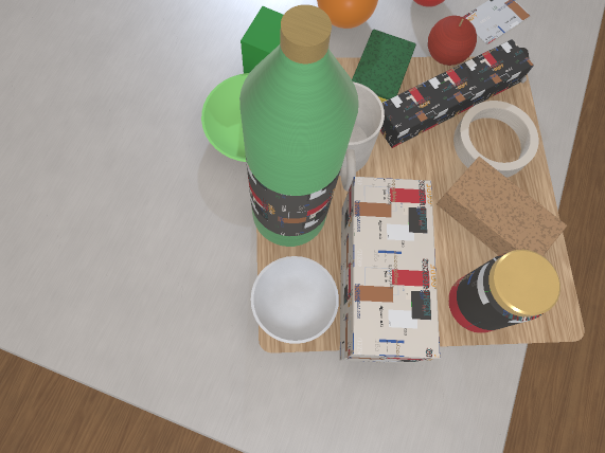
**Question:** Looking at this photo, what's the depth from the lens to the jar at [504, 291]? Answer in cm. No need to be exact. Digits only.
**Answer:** 44

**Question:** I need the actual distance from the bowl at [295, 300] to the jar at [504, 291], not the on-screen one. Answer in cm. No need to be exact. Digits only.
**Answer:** 22

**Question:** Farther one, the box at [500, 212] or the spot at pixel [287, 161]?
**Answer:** box at [500, 212]

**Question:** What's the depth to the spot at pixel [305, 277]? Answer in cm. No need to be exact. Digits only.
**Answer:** 55

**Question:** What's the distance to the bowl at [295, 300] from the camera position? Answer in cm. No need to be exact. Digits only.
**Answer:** 54

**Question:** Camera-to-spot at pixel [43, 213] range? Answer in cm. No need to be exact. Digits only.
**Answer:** 56

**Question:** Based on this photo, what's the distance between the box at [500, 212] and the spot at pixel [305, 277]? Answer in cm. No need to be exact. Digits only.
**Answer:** 23

